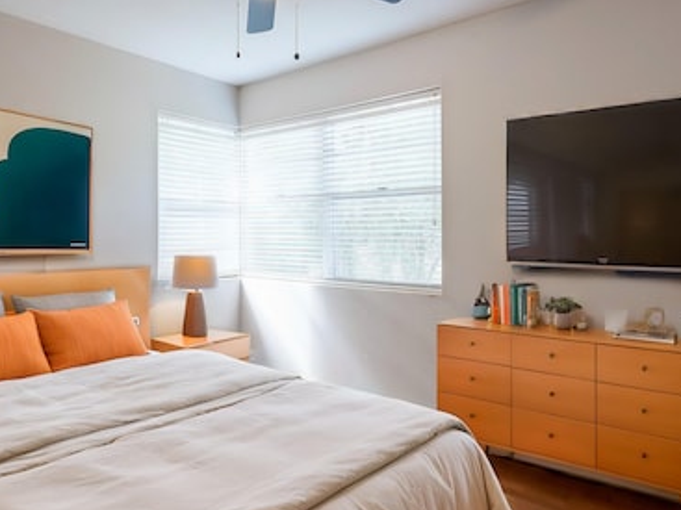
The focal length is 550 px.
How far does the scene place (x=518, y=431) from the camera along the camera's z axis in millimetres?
3045

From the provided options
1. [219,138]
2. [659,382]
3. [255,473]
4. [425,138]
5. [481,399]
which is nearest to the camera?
[255,473]

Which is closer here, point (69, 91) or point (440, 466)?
point (440, 466)

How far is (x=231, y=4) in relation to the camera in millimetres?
3076

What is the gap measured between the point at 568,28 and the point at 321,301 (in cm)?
237

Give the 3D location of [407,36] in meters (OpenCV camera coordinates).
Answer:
(0.43, -1.46, 3.74)

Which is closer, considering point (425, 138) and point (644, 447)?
point (644, 447)

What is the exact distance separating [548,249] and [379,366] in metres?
1.41

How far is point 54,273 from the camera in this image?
332cm

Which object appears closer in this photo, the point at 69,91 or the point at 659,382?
the point at 659,382

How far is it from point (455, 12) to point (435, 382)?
2.31 meters

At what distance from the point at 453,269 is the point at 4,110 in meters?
2.92

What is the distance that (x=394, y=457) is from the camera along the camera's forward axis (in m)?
1.78

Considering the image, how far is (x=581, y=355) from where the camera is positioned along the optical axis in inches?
112

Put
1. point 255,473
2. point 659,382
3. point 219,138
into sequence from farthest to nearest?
point 219,138 → point 659,382 → point 255,473

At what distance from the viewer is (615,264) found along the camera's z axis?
9.87 feet

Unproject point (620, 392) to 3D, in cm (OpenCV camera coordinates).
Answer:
(128, 63, 275)

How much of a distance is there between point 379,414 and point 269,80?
3222 mm

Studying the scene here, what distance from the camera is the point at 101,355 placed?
282 cm

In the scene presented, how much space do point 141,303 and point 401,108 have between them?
2255mm

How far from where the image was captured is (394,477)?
1705mm

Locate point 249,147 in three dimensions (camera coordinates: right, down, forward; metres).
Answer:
(-0.80, -0.93, 4.73)

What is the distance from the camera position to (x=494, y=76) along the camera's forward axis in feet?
11.3
